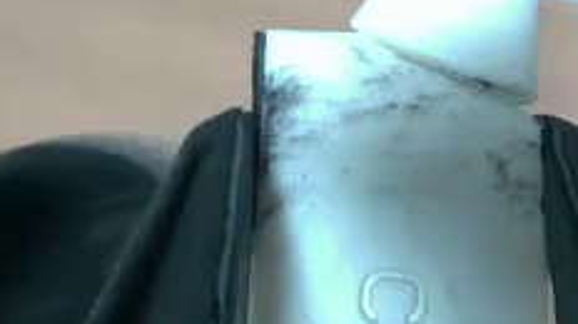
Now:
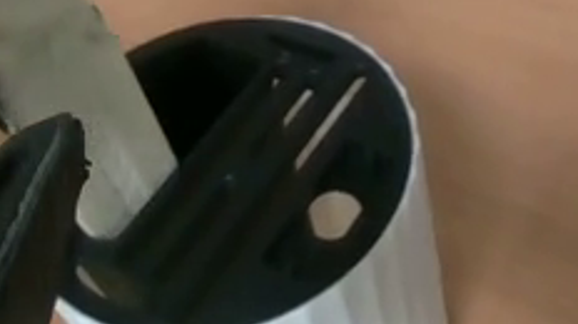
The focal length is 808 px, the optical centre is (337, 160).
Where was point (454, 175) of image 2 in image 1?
hidden
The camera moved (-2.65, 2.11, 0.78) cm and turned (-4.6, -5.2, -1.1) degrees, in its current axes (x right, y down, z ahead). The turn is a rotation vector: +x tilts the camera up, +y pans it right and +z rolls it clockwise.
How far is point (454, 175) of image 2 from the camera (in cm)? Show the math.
In image 1: hidden, so can't triangulate
Estimated depth ≈ 54.5 cm
